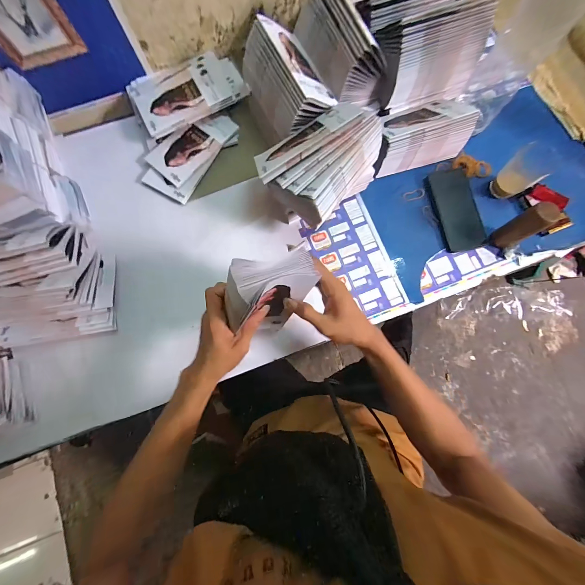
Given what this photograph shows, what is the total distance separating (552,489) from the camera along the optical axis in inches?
47.10

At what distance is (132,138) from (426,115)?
0.596 meters

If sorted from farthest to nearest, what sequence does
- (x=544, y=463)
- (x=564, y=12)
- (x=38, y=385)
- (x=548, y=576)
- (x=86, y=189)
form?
1. (x=544, y=463)
2. (x=86, y=189)
3. (x=38, y=385)
4. (x=564, y=12)
5. (x=548, y=576)

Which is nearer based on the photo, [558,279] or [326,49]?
[326,49]

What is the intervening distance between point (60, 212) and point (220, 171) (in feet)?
0.956

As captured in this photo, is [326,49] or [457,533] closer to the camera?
[457,533]

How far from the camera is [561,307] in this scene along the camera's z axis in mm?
1266

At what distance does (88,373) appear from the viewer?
50.6cm

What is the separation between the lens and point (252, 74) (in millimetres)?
501

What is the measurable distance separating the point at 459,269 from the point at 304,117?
0.398 m

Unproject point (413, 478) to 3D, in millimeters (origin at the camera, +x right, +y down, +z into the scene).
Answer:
(197, 304, 444)

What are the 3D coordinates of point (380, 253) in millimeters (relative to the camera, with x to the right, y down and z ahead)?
(170, -75, 528)

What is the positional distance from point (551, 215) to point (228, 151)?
580 mm

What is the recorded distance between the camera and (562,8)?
1.248ft

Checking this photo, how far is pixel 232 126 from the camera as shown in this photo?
1.824 ft

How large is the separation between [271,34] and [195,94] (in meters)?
0.184

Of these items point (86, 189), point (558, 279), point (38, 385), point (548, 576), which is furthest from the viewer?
point (558, 279)

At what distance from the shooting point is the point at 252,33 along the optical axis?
46.2cm

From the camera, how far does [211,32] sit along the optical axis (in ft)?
1.843

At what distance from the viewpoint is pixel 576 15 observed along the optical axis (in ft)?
1.239

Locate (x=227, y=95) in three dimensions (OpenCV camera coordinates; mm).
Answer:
(-128, -390, 539)

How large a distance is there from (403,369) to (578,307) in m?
1.696

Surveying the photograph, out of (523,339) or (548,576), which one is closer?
(548,576)
